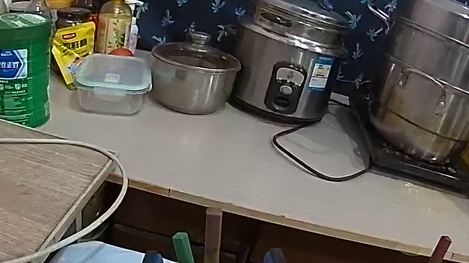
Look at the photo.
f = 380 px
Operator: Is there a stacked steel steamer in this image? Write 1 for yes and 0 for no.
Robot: 1
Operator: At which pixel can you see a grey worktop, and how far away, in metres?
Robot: 212,155, 0.66 meters
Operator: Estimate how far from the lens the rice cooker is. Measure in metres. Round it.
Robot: 0.74
